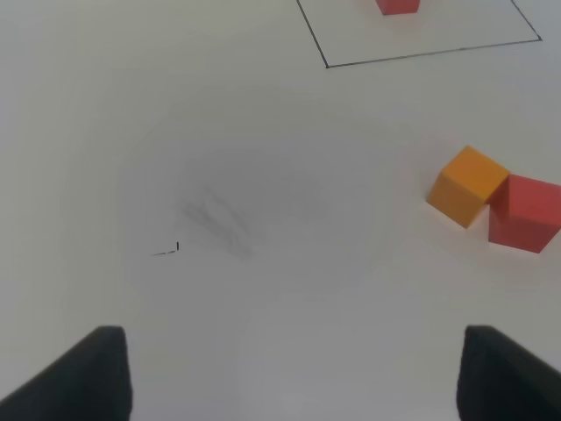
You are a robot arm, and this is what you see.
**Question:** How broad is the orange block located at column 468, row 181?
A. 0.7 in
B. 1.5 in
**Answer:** B

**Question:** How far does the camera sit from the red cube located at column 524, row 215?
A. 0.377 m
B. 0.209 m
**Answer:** A

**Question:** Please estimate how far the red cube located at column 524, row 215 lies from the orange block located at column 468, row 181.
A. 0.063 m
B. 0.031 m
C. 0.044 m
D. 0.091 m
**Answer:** C

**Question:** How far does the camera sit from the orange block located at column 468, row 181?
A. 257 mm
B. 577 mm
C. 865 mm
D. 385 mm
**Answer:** D

